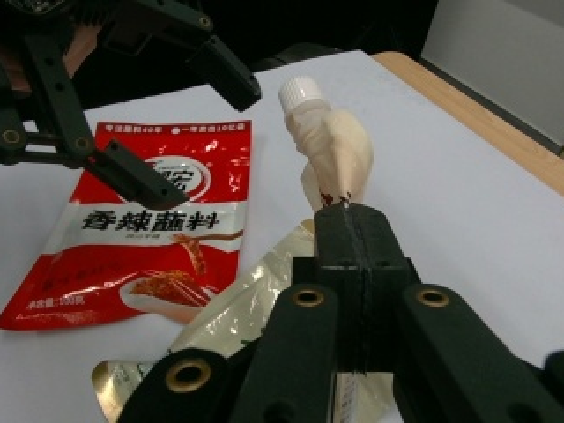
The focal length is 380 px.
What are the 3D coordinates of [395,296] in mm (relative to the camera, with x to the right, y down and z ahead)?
(23, 17, 75)

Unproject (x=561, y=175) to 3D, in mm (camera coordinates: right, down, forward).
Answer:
(320, -41, 411)

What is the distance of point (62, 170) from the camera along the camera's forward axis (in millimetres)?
385

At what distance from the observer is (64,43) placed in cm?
17.4

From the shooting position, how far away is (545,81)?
124.3 centimetres

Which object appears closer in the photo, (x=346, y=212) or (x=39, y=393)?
(x=346, y=212)

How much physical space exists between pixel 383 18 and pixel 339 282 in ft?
5.17

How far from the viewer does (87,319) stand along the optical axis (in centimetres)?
26.9

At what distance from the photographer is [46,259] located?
1.002 feet

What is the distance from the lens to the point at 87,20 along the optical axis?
186mm

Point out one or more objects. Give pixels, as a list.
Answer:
- spouted pouch (333, 148)

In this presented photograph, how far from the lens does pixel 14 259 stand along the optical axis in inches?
12.38

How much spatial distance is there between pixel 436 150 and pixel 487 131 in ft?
0.37

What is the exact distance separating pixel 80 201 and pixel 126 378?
0.598 ft

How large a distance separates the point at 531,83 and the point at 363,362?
156.1cm

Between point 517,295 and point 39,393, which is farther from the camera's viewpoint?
point 517,295

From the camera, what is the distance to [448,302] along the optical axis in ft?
0.22

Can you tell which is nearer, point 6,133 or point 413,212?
point 6,133
